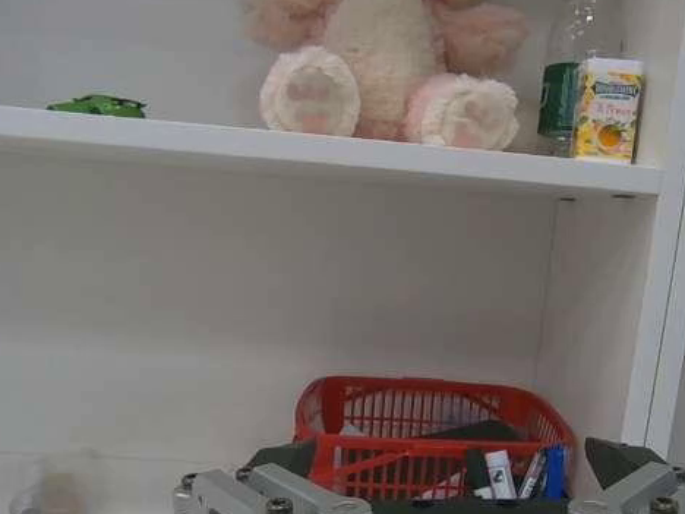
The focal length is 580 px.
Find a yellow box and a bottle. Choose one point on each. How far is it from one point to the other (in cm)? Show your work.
Yellow box: at (611, 82), depth ~ 42.6 cm
Bottle: at (587, 30), depth ~ 47.2 cm
Offset across the image ~ 6.2 cm
Depth offset = 47.2 - 42.6 = 4.6 cm
Total distance = sqrt(offset across the image**2 + depth offset**2) = sqrt(6.2**2 + 4.6**2) = 7.7 cm
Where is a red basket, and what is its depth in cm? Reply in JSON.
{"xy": [382, 463], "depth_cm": 47.6}
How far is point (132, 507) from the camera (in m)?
0.556
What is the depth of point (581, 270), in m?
0.545
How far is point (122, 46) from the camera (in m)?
0.576
